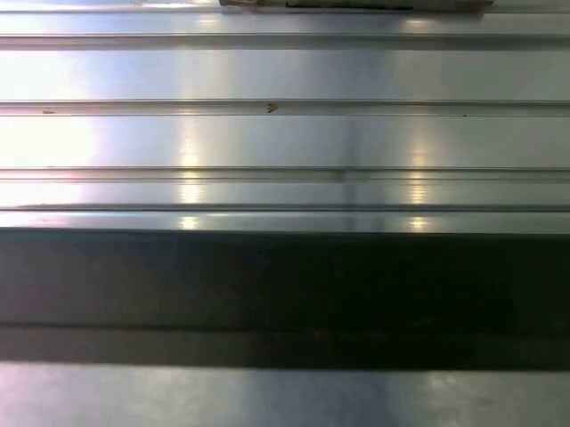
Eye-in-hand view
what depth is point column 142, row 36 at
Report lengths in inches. 8in or so.
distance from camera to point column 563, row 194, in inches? The depth is 8in.
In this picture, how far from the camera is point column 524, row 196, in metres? Roughly 0.21m from the viewpoint.
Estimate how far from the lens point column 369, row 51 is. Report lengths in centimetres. 21cm.
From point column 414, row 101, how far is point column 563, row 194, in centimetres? Straight line: 10cm.
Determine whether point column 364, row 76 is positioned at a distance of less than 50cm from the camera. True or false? True.
